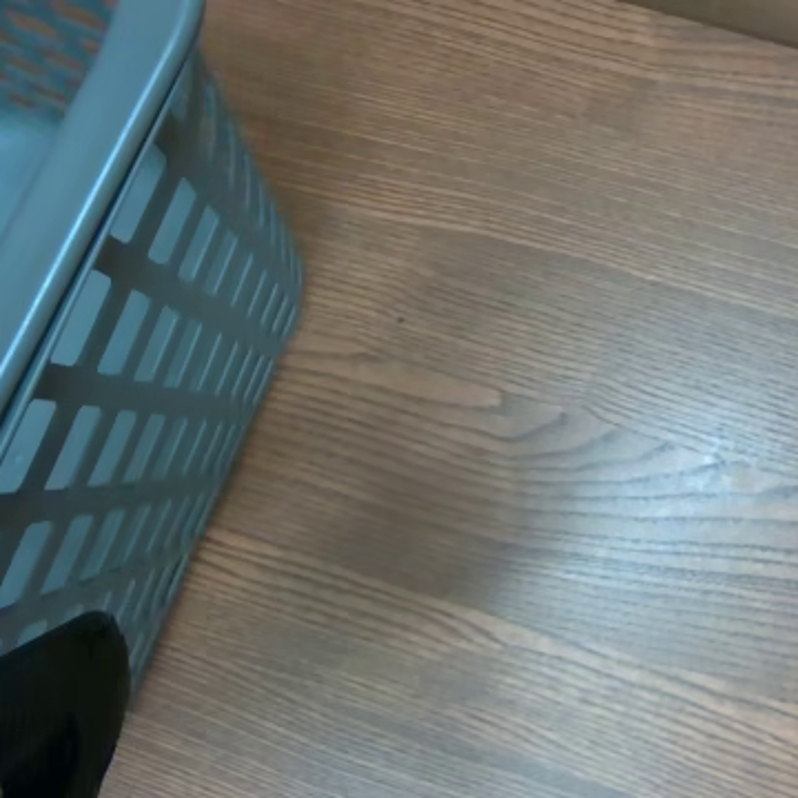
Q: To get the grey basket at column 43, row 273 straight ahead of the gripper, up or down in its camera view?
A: Up
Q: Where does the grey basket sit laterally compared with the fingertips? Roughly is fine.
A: 4 inches left
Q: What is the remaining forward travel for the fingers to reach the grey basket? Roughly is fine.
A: 3 inches
